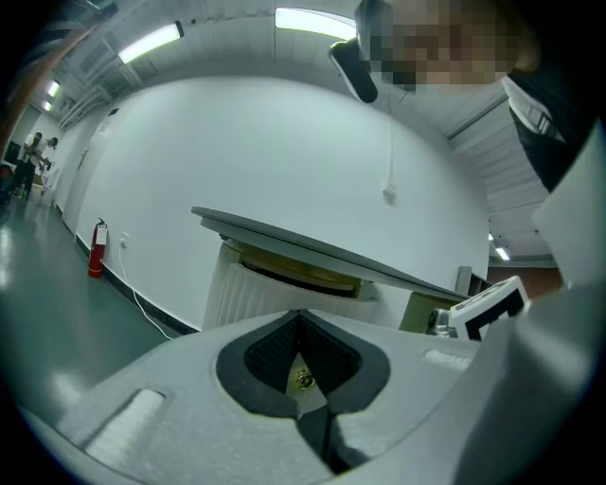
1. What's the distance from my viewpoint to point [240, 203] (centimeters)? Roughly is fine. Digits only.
76
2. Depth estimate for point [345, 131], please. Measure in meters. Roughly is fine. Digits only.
0.87
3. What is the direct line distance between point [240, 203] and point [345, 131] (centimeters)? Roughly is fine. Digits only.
89
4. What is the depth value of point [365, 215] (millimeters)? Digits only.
834
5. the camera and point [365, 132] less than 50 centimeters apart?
No
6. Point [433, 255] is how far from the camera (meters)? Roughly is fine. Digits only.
0.89
